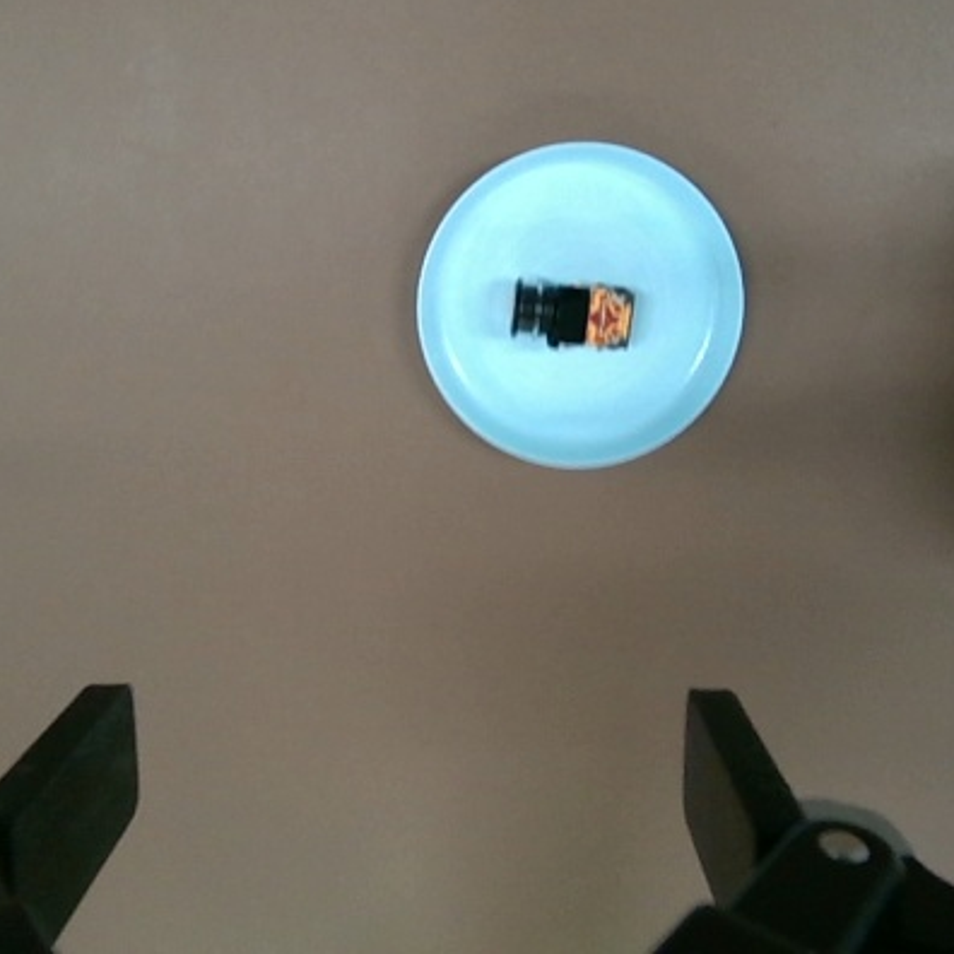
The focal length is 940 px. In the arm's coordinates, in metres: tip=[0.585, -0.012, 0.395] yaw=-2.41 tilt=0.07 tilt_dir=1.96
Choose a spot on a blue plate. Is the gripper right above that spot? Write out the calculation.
Blue plate: pixel (567, 213)
Going straight down, the gripper lands at: (469, 387)
Gap right in the picture ≈ 0.058 m
Gap up in the picture ≈ 0.100 m
Picture right, in the arm's axes = (cos(yaw), sin(yaw)) = (cos(-2.41), sin(-2.41)) = (-0.744, -0.668)
Picture up, in the arm's axes = (-sin(yaw), cos(yaw)) = (0.668, -0.744)
Move = gap right × picture right + gap up × picture up = 0.058 × (-0.744, -0.668) + 0.100 × (0.668, -0.744) = (0.024, -0.113) m
Target = tip + move = (0.585, -0.012) + (0.024, -0.113) = (0.609, -0.125) m
Length of the move = √(0.024² + (-0.113)²) = 0.116 m
Lined up (within 0.02 m)? 0.116 ≥ 0.02, so no
